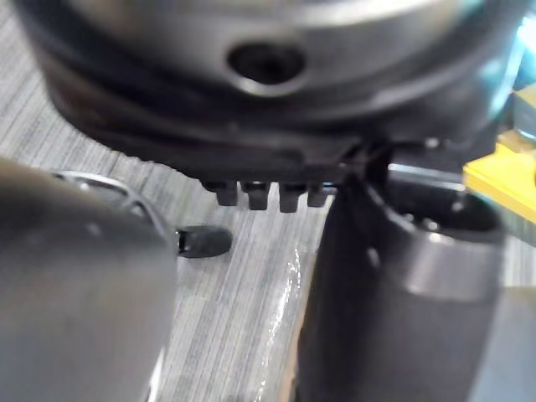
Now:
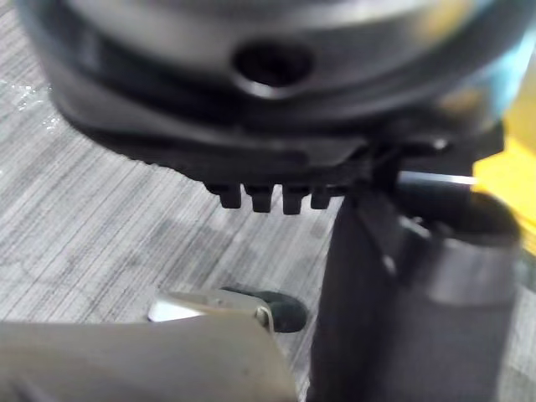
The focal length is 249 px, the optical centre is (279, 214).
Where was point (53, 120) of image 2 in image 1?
out of view
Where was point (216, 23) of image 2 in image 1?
moved
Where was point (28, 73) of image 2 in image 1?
out of view
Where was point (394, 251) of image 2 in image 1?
on the gripper
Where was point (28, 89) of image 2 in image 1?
out of view
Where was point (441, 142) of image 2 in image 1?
moved
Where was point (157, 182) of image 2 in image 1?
[54, 146]
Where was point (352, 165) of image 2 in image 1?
on the gripper
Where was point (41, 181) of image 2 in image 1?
out of view
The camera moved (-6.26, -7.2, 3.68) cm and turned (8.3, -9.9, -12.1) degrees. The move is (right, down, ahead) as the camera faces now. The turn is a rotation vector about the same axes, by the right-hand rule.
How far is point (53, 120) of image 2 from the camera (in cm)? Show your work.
Same point in image 1: out of view, so can't triangulate
Depth ≈ 56.4 cm
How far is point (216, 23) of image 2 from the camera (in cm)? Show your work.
Same point in image 1: it moved, so can't triangulate
Depth ≈ 3.9 cm
